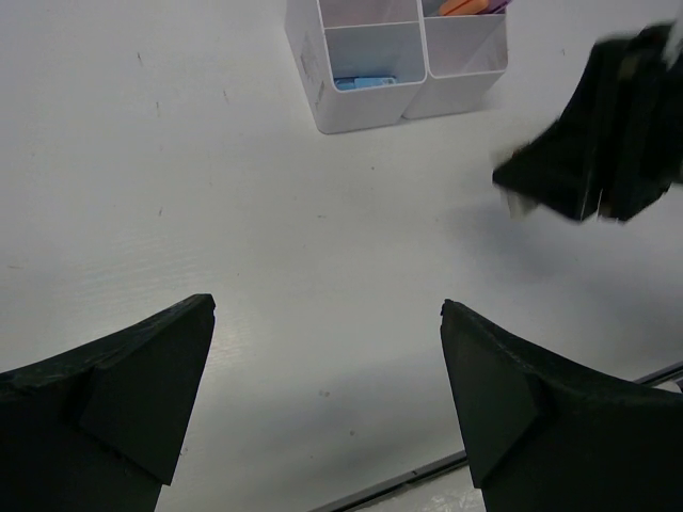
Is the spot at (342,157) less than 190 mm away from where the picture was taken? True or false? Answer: False
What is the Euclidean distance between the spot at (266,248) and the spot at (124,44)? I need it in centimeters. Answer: 24 cm
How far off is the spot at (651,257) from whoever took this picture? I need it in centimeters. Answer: 48 cm
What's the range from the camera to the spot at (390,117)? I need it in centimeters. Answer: 43 cm
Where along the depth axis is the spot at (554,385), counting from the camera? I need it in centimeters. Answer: 7 cm
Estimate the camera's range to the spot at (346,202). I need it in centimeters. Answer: 41 cm
